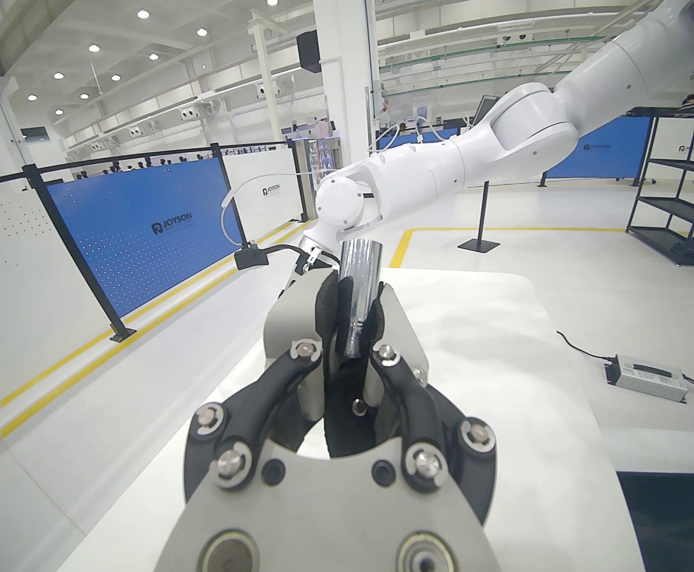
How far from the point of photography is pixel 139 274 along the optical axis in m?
1.964

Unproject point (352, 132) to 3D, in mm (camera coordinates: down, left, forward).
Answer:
(-2848, -362, 4607)

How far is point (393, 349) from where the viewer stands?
3.59 inches

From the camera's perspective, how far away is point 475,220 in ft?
10.275

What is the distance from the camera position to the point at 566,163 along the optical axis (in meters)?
3.996

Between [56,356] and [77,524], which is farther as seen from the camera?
[56,356]

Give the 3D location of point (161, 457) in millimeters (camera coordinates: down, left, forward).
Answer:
(243, 248, 360)

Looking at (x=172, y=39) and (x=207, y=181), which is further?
(x=172, y=39)

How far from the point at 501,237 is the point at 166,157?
322.1 cm

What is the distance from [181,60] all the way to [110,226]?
559.6 centimetres

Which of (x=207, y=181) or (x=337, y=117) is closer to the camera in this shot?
(x=207, y=181)

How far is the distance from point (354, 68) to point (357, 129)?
895 mm

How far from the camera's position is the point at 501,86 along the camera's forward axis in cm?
502.2

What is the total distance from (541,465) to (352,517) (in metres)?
0.383

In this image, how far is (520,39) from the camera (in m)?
4.618

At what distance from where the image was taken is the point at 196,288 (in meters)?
2.462

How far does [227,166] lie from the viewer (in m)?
2.640
